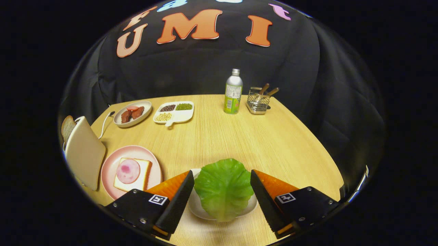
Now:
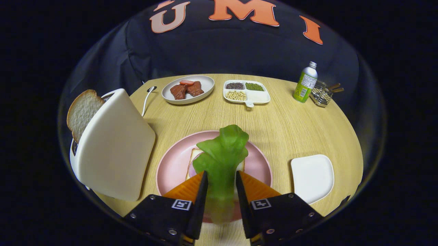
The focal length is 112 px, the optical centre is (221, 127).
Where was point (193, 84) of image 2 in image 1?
[137, 109]
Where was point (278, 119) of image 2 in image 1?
[194, 134]
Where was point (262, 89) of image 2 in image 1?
[190, 108]
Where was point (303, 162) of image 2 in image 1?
hidden
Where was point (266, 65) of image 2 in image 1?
[206, 83]
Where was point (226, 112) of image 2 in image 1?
[152, 131]
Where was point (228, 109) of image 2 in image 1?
[154, 129]
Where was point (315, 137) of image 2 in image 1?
[236, 147]
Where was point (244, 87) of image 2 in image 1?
[174, 108]
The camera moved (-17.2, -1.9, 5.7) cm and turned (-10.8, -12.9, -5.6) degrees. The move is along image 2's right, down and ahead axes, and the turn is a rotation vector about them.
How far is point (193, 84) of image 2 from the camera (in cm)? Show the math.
Match in image 1: (137, 109)
Lens distortion: too large to triangulate
Depth ≈ 40.5 cm
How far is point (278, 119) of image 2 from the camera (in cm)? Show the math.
Match in image 1: (194, 134)
Lens distortion: too large to triangulate
Depth ≈ 29.8 cm
